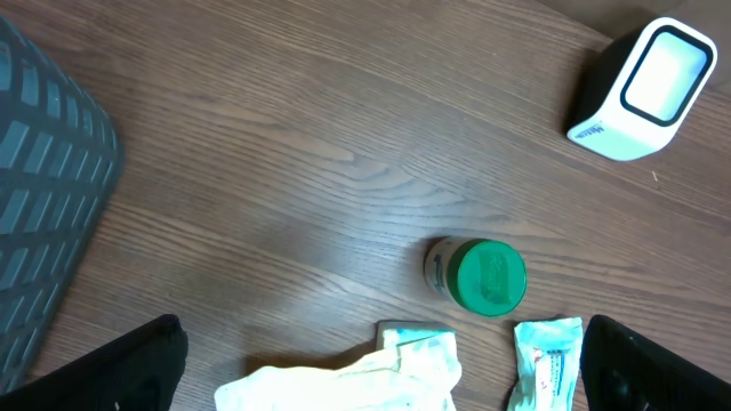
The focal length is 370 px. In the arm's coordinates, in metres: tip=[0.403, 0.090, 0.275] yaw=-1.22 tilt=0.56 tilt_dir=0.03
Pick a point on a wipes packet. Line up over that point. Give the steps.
Wipes packet: at (560, 361)
Where the gripper would land: (309, 260)
Offset right in the image ≈ 0.047 m
Offset up in the image ≈ -0.003 m
Image right, in the arm's axes = (cos(yaw), sin(yaw)) = (cos(-1.22), sin(-1.22)) = (0.344, -0.939)
Image up, in the arm's axes = (-sin(yaw), cos(yaw)) = (0.939, 0.344)
Move = offset right × image right + offset up × image up = 0.047 × (0.344, -0.939) + (-0.003) × (0.939, 0.344) = (0.013, -0.045) m
New position = tip + move = (0.403, 0.090) + (0.013, -0.045) = (0.416, 0.045) m
Distance to move = √(0.013² + (-0.045)²) = 0.047 m
Lined up before the move (within 0.02 m)? 0.047 ≥ 0.02, so no
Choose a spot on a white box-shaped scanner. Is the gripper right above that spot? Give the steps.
White box-shaped scanner: at (648, 74)
Where the gripper would land: (309, 260)
Offset right in the image ≈ 0.324 m
Offset up in the image ≈ 0.189 m
Image right, in the arm's axes = (cos(yaw), sin(yaw)) = (cos(-1.22), sin(-1.22)) = (0.344, -0.939)
Image up, in the arm's axes = (-sin(yaw), cos(yaw)) = (0.939, 0.344)
Move = offset right × image right + offset up × image up = 0.324 × (0.344, -0.939) + 0.189 × (0.939, 0.344) = (0.289, -0.239) m
New position = tip + move = (0.403, 0.090) + (0.289, -0.239) = (0.692, -0.149) m
Distance to move = √(0.289² + (-0.239)²) = 0.375 m
Lined up (within 0.02 m)? 0.375 ≥ 0.02, so no
